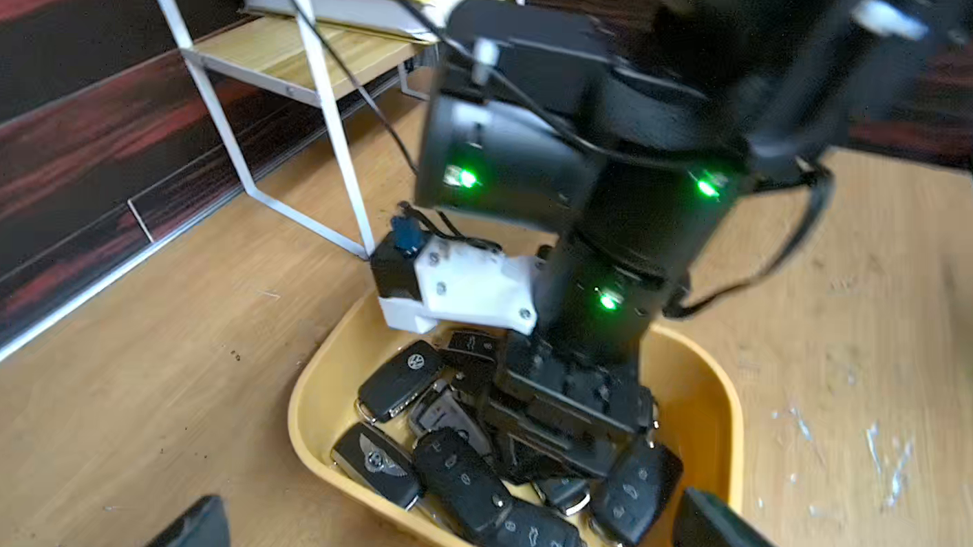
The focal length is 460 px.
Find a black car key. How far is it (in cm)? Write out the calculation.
Position in the image: (409, 372)
Edges: (362, 415), (434, 348)
Apparent size = √((434 - 362)² + (415 - 348)²) = 98 px
Real size ≈ 6.8 cm
Depth = focal length × real size / apparent size = 460 × 6.8 / 98 = 31.9 cm
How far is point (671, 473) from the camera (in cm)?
28.2
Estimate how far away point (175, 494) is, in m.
0.311
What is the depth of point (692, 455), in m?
0.283
